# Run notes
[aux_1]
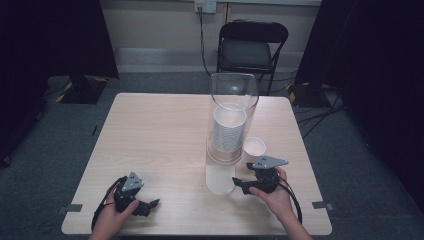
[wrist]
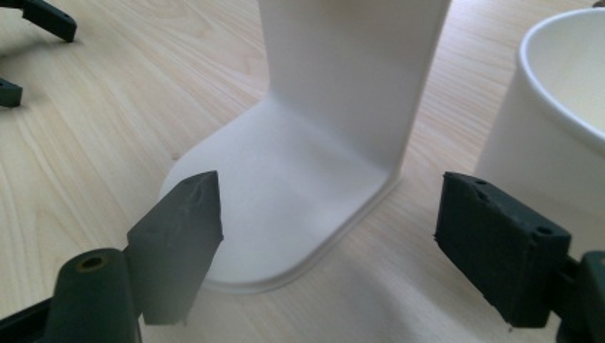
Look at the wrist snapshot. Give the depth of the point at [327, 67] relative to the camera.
~0.159 m
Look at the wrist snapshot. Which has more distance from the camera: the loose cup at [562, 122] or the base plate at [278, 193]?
The base plate
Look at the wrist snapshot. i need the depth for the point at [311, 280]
~0.149 m
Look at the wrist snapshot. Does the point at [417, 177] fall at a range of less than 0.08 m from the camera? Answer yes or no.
No
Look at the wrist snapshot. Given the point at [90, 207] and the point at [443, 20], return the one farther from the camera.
The point at [90, 207]
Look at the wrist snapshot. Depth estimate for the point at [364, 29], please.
~0.130 m
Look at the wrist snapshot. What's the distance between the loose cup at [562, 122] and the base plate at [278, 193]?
~0.122 m
